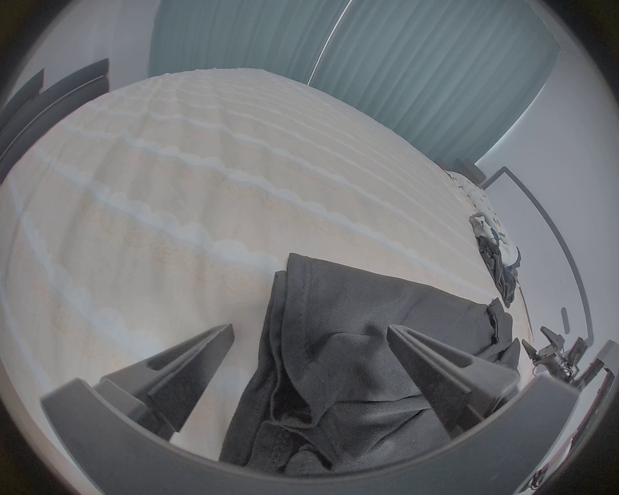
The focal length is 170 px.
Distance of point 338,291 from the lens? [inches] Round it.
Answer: 5 in.
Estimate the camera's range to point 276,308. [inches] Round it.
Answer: 4 in.
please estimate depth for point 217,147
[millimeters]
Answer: 157 mm.
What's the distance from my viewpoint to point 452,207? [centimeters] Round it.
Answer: 47 cm.
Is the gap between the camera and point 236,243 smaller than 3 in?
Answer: No.
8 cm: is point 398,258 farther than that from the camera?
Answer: Yes.
